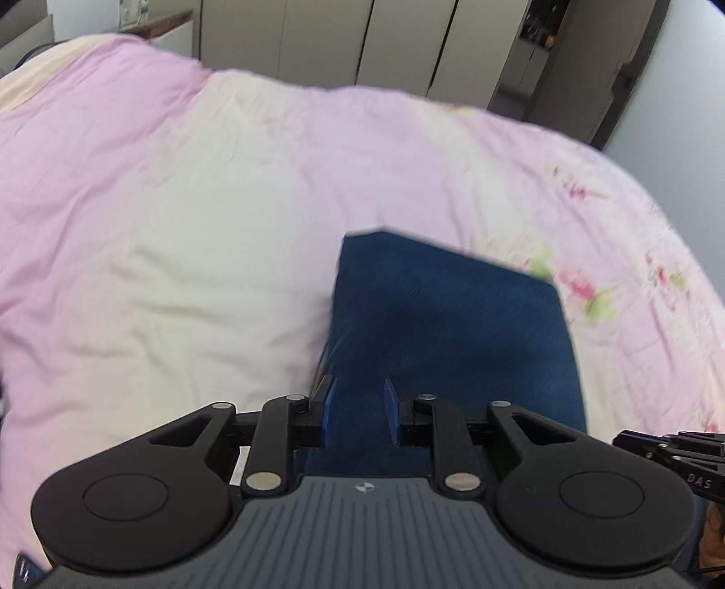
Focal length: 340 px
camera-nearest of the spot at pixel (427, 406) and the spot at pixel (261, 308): The spot at pixel (427, 406)
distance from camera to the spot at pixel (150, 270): 28.4 cm
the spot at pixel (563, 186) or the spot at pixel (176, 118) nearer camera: The spot at pixel (176, 118)
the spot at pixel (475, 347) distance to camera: 25.0 cm
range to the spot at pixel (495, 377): 24.2 cm
